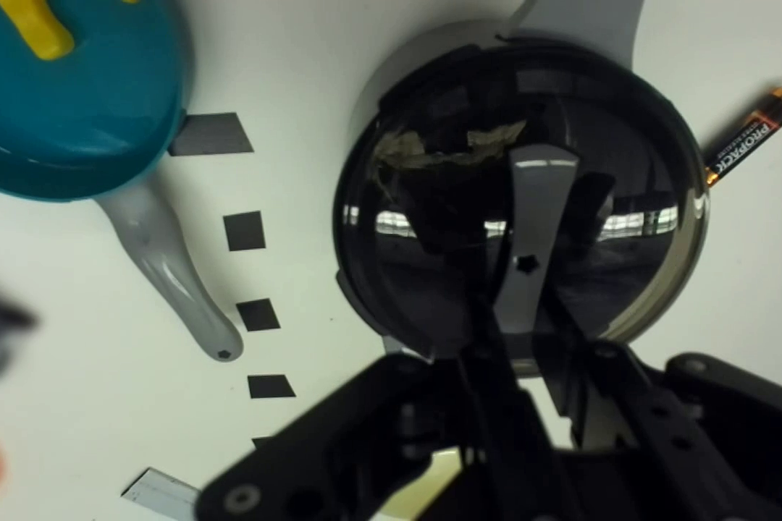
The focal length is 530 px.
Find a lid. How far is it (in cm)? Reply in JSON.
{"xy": [507, 98], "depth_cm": 14.0}
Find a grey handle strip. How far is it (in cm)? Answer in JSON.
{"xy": [140, 214], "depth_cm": 22.3}
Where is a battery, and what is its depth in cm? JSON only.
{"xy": [781, 106], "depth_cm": 22.7}
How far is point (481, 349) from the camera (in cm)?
12.8
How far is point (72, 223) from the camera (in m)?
0.245
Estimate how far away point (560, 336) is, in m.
0.140
